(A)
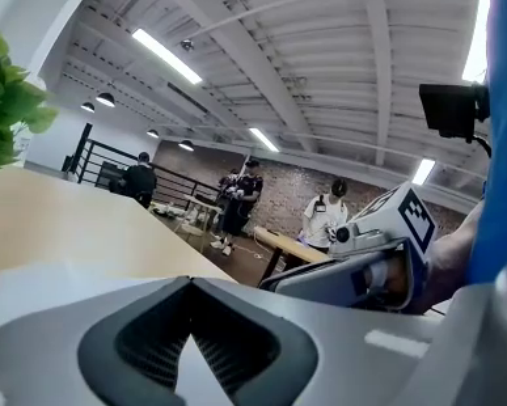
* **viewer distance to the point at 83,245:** 0.29m
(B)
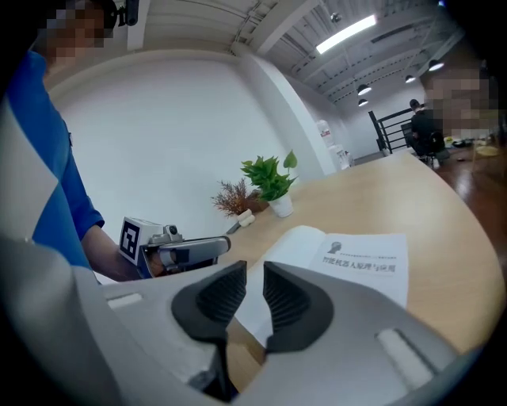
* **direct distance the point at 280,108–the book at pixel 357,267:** 1.59m
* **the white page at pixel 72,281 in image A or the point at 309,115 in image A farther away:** the point at 309,115 in image A
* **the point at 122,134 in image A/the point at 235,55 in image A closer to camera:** the point at 235,55 in image A
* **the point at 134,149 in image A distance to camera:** 4.15m
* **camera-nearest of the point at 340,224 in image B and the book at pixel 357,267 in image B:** the book at pixel 357,267 in image B
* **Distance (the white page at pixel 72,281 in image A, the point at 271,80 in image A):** 3.17m
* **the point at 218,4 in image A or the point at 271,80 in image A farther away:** the point at 271,80 in image A
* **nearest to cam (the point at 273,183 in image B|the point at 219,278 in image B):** the point at 219,278 in image B
